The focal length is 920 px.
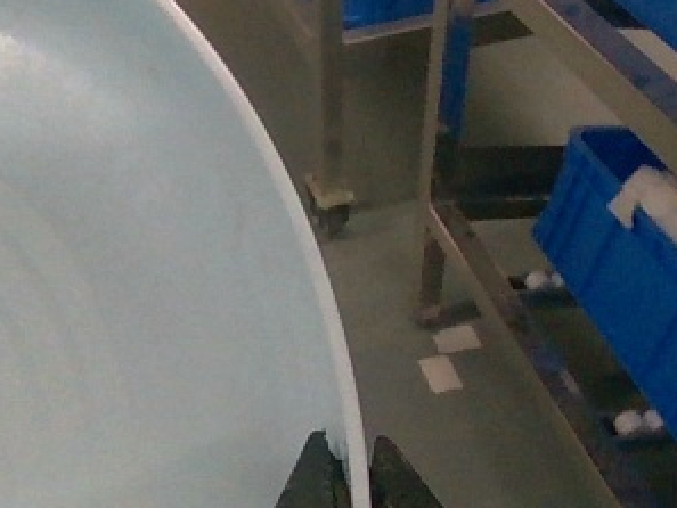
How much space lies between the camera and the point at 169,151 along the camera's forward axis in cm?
11.2

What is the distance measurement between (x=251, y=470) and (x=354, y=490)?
2.2 centimetres

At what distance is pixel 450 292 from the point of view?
5.137 ft

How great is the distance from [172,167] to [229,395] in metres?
0.029

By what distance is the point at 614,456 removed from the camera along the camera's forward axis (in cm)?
100.7

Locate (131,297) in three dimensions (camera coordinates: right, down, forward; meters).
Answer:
(-0.027, 0.006, 0.116)

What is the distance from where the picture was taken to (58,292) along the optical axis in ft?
0.396

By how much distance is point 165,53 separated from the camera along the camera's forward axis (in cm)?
10.6

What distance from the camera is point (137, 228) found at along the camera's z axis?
0.380 ft

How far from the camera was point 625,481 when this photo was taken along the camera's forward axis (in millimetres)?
985

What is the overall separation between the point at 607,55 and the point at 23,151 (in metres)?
0.768

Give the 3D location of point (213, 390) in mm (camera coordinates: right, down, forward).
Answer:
(-15, 16, 109)

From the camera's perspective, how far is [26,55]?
123mm

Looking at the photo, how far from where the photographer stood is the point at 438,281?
144.1 cm

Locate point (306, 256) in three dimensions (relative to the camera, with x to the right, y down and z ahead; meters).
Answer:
(-0.003, 0.000, 0.089)
